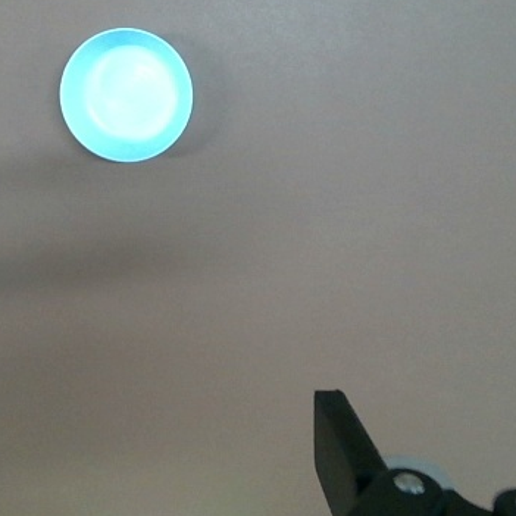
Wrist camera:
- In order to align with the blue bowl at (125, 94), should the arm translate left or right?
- left
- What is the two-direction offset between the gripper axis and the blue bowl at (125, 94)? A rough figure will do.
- left 0.04 m; up 0.11 m
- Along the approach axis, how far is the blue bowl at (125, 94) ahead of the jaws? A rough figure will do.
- 0.41 m
